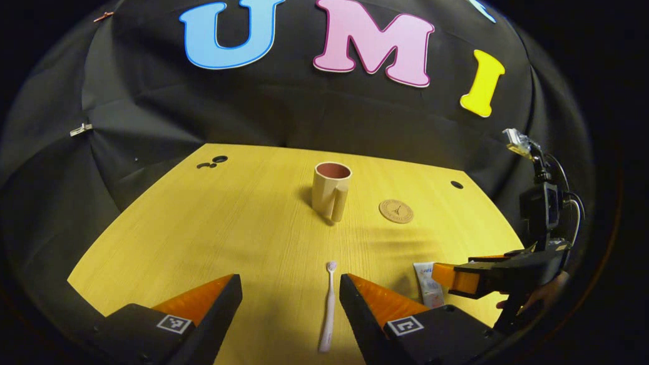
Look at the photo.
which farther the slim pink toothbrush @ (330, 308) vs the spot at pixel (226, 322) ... slim pink toothbrush @ (330, 308)
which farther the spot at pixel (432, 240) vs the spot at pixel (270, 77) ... spot at pixel (270, 77)
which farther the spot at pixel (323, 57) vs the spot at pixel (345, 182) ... spot at pixel (323, 57)
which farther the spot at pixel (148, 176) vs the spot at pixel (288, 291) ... spot at pixel (148, 176)
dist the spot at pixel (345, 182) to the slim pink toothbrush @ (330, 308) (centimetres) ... 24.5
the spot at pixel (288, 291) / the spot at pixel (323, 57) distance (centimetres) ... 60.3
